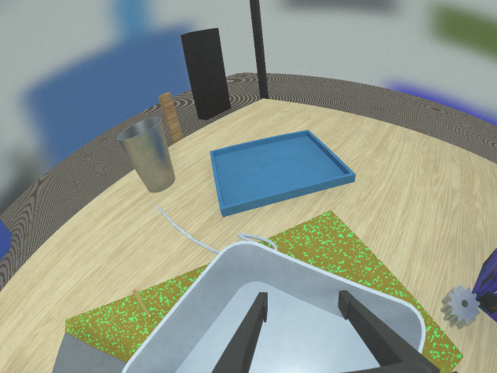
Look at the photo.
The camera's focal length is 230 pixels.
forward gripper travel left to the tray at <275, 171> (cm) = 22.2
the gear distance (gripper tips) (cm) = 16.2
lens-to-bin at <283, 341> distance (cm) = 18.4
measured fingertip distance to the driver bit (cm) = 17.9
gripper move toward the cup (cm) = left by 21.6; up by 14.4; forward by 15.8
